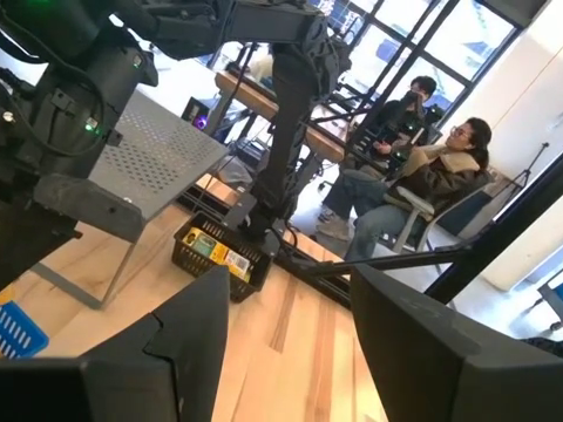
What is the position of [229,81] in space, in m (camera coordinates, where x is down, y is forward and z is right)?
(-0.653, 1.906, -0.266)

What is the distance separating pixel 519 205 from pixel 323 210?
257.3cm

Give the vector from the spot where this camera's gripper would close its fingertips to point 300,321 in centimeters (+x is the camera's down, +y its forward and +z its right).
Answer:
(17.2, 54.9, 2.9)

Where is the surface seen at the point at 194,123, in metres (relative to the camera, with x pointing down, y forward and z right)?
(-0.598, 2.575, -0.602)

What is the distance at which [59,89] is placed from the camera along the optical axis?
23.3 centimetres

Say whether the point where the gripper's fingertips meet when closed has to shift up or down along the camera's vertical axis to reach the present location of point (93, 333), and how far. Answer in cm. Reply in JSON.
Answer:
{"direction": "down", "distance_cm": 12.2}

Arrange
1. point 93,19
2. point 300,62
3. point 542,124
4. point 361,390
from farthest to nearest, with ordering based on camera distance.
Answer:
point 542,124 → point 361,390 → point 300,62 → point 93,19

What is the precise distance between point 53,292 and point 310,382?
37.0 centimetres

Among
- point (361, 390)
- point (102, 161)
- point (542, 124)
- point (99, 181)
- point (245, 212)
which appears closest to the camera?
point (99, 181)

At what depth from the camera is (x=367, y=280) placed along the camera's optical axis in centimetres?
9.4

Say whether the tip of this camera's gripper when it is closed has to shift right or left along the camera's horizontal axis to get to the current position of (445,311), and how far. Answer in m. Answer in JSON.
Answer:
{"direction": "right", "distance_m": 0.029}

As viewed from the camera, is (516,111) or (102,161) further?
(516,111)

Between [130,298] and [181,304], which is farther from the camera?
[130,298]

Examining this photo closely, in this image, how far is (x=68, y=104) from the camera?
0.237m

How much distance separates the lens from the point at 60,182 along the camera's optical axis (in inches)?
7.97

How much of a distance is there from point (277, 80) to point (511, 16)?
4853 millimetres

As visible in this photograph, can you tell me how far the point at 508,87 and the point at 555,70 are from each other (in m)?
0.404

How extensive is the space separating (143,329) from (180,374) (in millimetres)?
11

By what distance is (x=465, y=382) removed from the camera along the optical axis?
0.059 metres

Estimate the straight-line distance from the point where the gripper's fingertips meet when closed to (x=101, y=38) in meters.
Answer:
0.233

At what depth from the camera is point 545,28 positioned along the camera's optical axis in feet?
12.650

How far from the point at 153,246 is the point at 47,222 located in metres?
0.367

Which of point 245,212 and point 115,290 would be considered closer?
point 115,290

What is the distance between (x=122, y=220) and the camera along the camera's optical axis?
0.716 ft

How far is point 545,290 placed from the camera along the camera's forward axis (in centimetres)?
403.4

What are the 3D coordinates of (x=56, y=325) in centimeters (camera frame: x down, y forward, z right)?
(12.8, 40.8, -25.2)

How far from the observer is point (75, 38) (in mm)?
226
